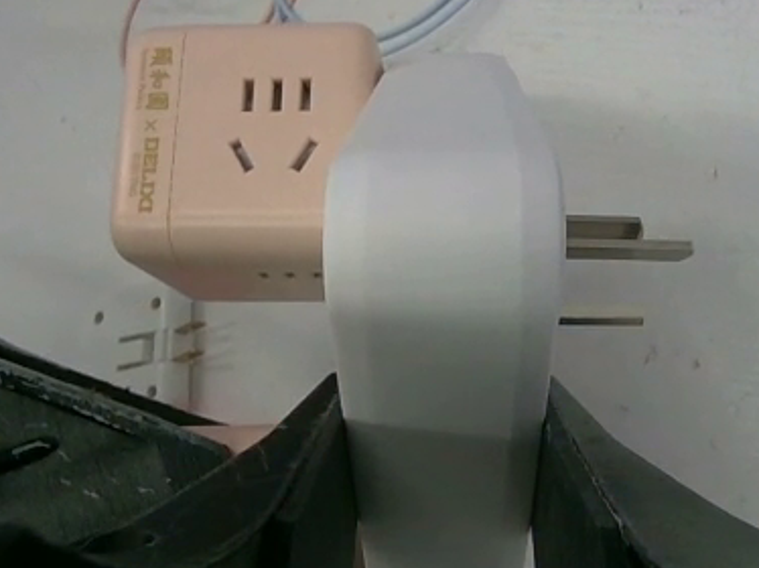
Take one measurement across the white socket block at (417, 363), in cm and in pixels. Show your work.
Real span ~ 3.0 cm
Opposite edges: (339, 363), (548, 363)
Span in pixels = 548 - 339 = 209 px
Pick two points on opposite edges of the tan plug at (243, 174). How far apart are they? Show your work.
Real span ~ 6.2 cm
Opposite edges: (233, 299), (257, 26)
Span in pixels = sqrt((257 - 233)**2 + (299 - 26)**2) = 274 px
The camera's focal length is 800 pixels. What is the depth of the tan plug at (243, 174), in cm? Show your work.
Distance = focal length * real span / span in pixels = 800 * 6.2 / 274 = 18.1 cm
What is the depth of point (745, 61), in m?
0.275
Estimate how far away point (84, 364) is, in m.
0.385
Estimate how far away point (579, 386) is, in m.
0.273
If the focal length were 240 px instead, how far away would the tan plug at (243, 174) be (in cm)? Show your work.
Distance = focal length * real span / span in pixels = 240 * 6.2 / 274 = 5.4 cm
